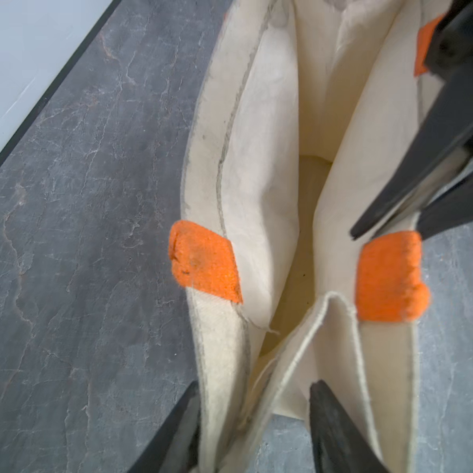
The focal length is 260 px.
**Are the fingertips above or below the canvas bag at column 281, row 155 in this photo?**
The fingertips appear below the canvas bag at column 281, row 155 in the photo.

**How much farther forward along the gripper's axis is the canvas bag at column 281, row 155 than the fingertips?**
Looks like 16.7 centimeters.

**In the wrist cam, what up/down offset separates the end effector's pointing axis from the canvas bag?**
4.6 centimeters up.

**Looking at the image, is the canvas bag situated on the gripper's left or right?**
Right, no doubt.

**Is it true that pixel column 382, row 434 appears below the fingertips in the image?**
Yes.

